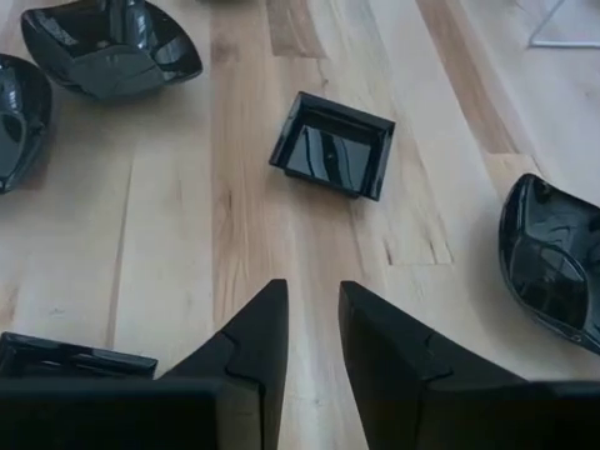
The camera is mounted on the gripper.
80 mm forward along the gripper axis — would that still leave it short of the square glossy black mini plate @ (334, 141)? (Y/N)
Y

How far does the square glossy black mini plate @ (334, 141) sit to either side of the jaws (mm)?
25 right

